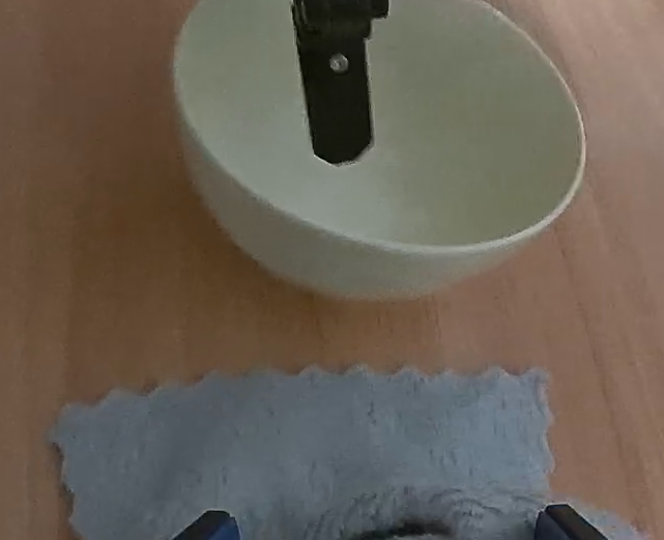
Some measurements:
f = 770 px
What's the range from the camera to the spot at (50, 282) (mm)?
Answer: 251 millimeters
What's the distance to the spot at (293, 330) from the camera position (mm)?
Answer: 260 millimeters
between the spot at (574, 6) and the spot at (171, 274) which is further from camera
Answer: the spot at (574, 6)
